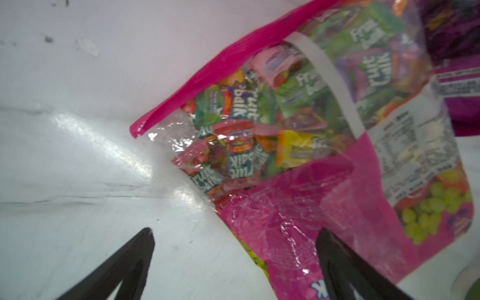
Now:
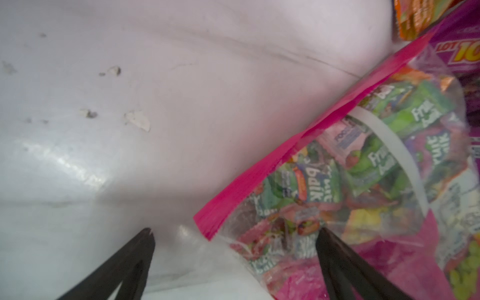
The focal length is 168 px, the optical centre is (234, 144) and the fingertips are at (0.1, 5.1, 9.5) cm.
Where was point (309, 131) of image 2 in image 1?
[238, 52]
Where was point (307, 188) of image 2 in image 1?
[231, 106]
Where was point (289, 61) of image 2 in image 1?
out of view
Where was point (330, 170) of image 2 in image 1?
[256, 90]
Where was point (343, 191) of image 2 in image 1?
[274, 114]
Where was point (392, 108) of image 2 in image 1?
[332, 32]
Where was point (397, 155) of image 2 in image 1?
[325, 75]
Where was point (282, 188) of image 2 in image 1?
[210, 106]
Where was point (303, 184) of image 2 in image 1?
[229, 102]
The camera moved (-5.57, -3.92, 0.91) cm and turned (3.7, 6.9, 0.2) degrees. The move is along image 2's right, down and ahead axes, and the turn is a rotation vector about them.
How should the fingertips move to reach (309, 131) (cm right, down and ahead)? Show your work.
In image 1: (238, 52)
Lens distortion: small
Corrected for the turn = (238, 52) rotated by (-3.7, -6.9, -0.2) degrees = (218, 65)
Shift in x = 218 - 309 = -91 px
Pixels from centre = 218 - 234 = -16 px
Depth = (focal length × move right - pixels from centre × move ahead) / shift = (168 × (-5.57) - (-16) × 0.91) / (-91) = (-935.76 - (-14.56)) / (-91) = -921.2 / (-91) = 10.1 cm
Right of the camera = (x - centre x) × depth / focal length = (309 - 234) × 10.1 / 168 = 4.5 cm
Down from the camera = (y - centre y) × depth / focal length = (131 - 144) × 10.1 / 168 = -0.8 cm
From the fingertips = (right, down, depth) - fingertips = (4.5, -0.8, 10.1) - (0.1, 5.1, 9.5) = (4.4, -5.9, 0.6) cm
Between the fingers? no
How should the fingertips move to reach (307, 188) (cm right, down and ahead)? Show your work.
In image 1: (231, 106)
Lens distortion: small
Corrected for the turn = (231, 106) rotated by (-3.7, -6.9, -0.2) degrees = (211, 117)
Shift in x = 211 - 307 = -96 px
Pixels from centre = 211 - 234 = -23 px
Depth = (focal length × move right - pixels from centre × move ahead) / shift = (168 × (-5.57) - (-23) × 0.91) / (-96) = (-935.76 - (-20.93)) / (-96) = -914.83 / (-96) = 9.5 cm
Right of the camera = (x - centre x) × depth / focal length = (307 - 234) × 9.5 / 168 = 4.1 cm
Down from the camera = (y - centre y) × depth / focal length = (188 - 144) × 9.5 / 168 = 2.5 cm
From the fingertips = (right, down, depth) - fingertips = (4.1, 2.5, 9.5) - (0.1, 5.1, 9.5) = (4.0, -2.6, 0.0) cm
Between the fingers? no
